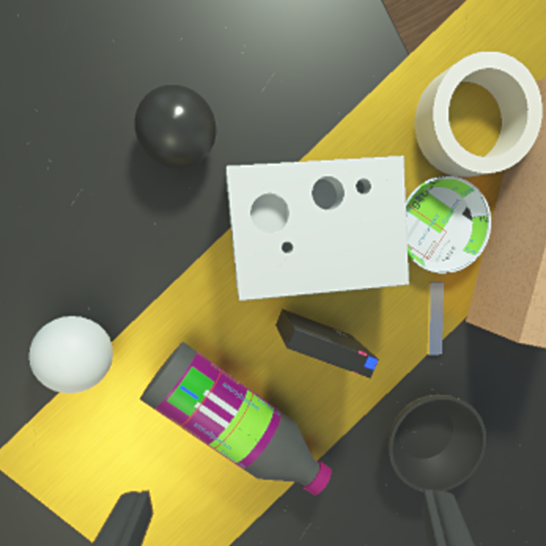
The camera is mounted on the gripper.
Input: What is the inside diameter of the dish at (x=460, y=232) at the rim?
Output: 88 millimetres
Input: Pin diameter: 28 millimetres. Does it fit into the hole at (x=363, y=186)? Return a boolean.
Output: false
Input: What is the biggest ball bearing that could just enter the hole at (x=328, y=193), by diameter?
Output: 27 millimetres
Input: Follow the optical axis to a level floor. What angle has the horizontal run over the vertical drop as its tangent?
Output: 7°
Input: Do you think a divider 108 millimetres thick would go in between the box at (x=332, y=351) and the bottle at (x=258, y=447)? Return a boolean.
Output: false
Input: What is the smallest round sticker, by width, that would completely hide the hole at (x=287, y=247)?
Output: 10 millimetres
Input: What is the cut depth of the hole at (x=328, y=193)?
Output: 33 millimetres
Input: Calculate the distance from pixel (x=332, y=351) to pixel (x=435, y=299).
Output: 159 millimetres
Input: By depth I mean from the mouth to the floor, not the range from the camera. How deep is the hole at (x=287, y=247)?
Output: 16 millimetres
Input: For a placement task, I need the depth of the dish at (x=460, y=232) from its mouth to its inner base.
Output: 21 millimetres
